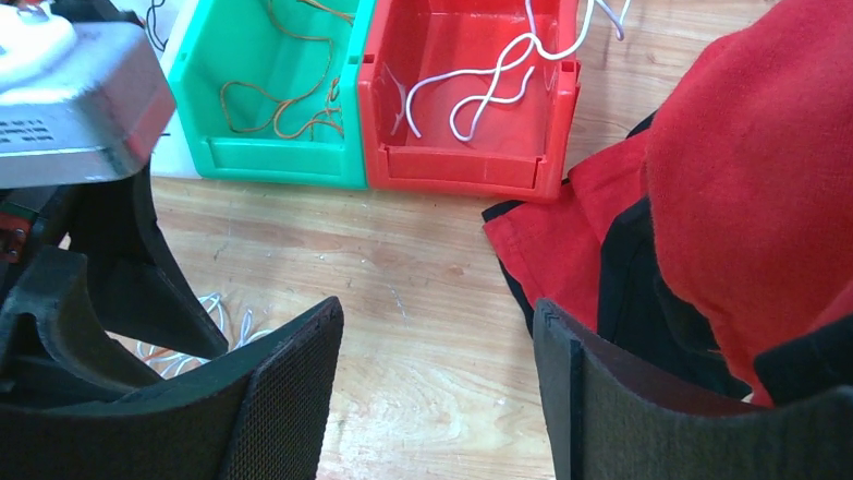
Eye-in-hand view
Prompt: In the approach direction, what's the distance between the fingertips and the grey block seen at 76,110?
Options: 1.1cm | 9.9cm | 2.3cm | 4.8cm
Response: 1.1cm

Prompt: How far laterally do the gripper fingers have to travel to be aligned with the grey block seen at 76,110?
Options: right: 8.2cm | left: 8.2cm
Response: left: 8.2cm

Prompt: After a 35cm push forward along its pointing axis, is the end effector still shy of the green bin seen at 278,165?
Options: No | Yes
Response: No

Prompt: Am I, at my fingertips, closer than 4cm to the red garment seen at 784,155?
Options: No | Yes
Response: No

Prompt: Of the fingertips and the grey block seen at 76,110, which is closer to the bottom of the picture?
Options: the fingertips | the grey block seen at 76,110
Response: the fingertips

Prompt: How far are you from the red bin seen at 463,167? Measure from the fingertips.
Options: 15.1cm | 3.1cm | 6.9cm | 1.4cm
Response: 15.1cm

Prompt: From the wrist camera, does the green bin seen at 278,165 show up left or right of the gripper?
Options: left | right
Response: left

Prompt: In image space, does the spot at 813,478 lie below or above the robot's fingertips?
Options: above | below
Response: below

